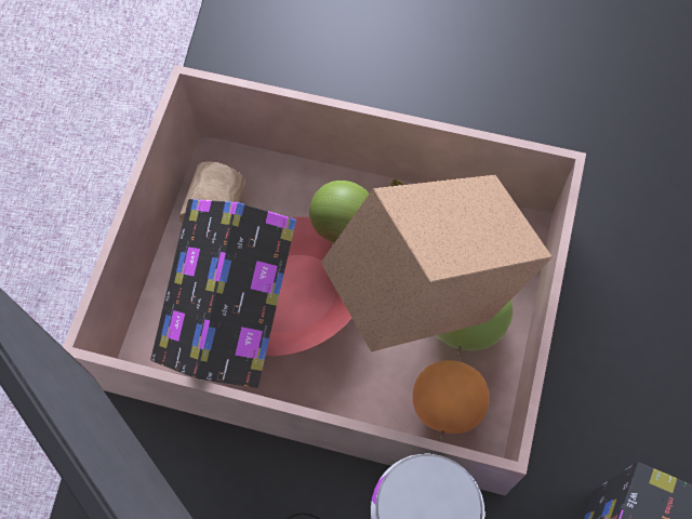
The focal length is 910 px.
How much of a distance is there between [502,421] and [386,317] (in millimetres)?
221

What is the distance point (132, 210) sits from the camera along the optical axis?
0.84 meters

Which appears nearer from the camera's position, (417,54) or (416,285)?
(416,285)

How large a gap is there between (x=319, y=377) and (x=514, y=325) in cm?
19.8

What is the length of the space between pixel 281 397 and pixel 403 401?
117mm

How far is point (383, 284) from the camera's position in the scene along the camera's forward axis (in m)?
0.71

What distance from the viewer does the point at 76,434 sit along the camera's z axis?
423 mm

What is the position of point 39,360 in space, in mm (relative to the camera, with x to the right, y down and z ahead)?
(-162, 53, 482)

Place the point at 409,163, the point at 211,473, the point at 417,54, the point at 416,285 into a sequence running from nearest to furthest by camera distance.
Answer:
the point at 416,285 → the point at 211,473 → the point at 409,163 → the point at 417,54

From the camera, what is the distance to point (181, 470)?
0.85 meters

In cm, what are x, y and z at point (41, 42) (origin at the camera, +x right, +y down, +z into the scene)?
(-70.1, -49.9, 210.1)

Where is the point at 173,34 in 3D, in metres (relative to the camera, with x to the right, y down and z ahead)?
(-0.397, -0.519, 2.102)

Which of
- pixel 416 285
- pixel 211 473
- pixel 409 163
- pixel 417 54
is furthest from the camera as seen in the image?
pixel 417 54

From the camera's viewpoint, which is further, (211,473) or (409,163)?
(409,163)

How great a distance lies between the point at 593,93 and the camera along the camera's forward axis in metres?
1.00

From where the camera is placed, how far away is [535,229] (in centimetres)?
93.7

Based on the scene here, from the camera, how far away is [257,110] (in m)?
0.91

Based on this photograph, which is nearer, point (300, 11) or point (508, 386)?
point (508, 386)

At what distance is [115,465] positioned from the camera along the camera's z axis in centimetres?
47.6

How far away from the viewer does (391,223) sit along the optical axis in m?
0.69

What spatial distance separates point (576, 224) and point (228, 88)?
379 mm

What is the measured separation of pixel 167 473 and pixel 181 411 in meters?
0.06

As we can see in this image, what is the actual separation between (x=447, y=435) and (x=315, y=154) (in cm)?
32.1
